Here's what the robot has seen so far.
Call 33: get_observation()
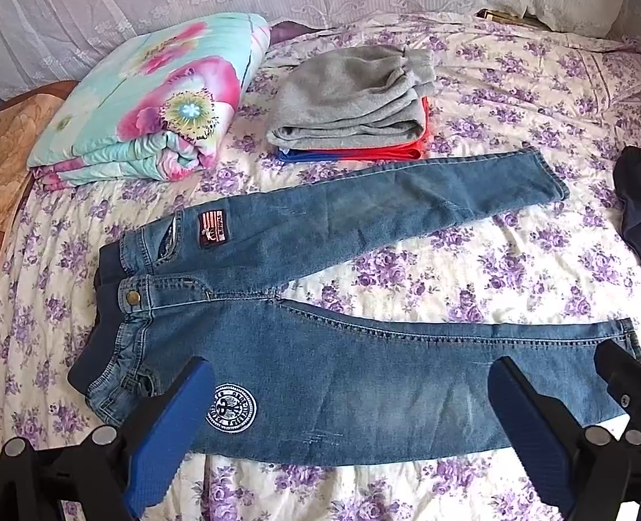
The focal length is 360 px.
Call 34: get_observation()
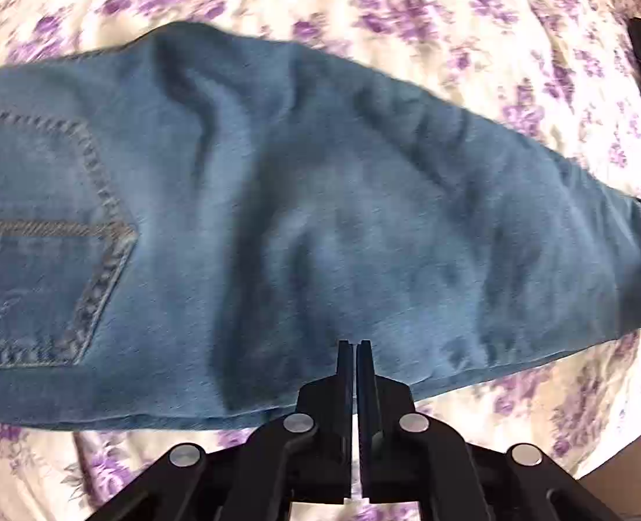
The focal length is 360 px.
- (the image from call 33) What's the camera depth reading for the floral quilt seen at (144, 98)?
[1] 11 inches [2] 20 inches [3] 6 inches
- 2
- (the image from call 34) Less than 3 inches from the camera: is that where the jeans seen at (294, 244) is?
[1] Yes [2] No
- 2
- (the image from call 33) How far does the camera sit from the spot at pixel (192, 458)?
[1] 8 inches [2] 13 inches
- 2
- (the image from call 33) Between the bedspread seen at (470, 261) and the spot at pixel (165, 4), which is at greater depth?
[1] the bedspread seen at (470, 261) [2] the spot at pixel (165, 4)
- 2
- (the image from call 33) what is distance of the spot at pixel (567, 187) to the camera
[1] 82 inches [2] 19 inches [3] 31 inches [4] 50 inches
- 2
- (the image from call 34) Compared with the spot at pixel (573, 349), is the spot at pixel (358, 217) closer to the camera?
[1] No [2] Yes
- 2
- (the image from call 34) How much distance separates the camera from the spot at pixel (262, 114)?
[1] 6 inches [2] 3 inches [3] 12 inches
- 1
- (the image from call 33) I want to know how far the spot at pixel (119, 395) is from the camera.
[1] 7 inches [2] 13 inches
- 2
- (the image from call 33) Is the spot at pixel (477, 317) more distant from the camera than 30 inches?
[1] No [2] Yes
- 1
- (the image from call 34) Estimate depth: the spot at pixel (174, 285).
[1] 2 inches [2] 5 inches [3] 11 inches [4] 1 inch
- 2
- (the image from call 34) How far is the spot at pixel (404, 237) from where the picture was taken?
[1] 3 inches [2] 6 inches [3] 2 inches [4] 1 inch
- 2
